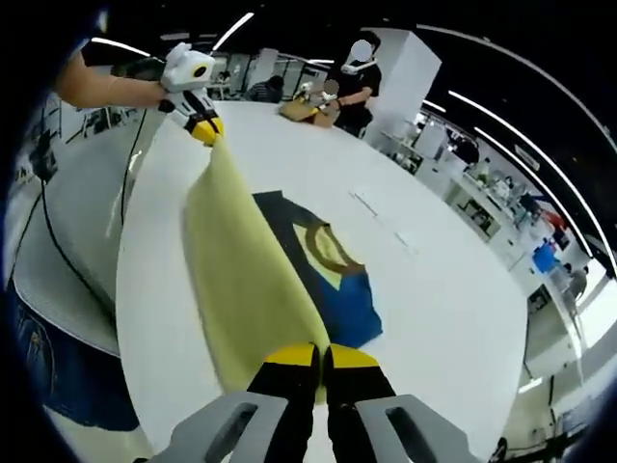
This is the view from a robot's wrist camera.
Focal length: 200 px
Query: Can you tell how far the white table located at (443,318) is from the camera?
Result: roughly 1.1 ft
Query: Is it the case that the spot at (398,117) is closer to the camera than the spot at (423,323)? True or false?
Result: false
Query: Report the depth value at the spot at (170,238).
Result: roughly 0.9 ft
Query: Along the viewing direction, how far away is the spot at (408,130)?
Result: roughly 6.9 ft
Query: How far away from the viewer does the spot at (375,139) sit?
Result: roughly 8.2 ft
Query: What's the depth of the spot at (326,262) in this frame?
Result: roughly 1.1 ft
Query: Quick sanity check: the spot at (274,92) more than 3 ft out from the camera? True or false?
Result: true
